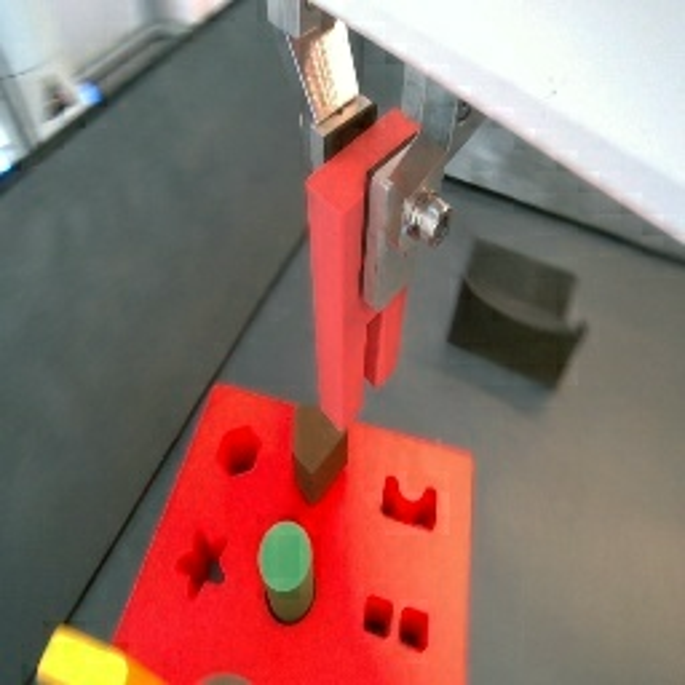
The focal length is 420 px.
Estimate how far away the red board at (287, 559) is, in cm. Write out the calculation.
Actual size ≈ 22.9 cm
Endpoints: (160, 524), (467, 608)
Size in the image = sqrt((467 - 160)^2 + (608 - 524)^2) = 318 px
Distance = focal length * actual size / size in the image = 420 * 22.9 / 318 = 30.2 cm
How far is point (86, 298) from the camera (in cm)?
36.2
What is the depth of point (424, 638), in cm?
28.9
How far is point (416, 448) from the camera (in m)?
0.349
